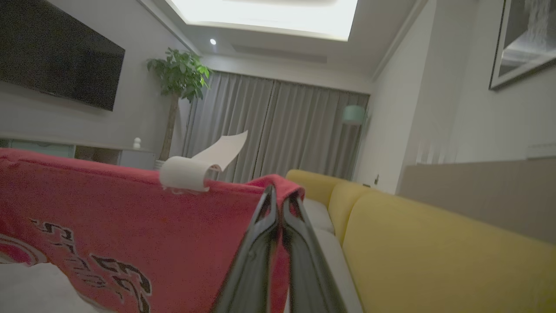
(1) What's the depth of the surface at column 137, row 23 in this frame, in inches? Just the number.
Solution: 95.5
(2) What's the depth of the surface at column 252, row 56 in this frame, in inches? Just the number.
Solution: 139.0
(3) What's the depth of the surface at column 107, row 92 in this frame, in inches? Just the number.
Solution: 86.6
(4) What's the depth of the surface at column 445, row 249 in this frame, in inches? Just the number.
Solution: 16.8
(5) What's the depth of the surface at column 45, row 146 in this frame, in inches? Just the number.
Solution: 61.2
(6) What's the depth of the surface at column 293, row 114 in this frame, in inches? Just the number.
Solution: 136.5
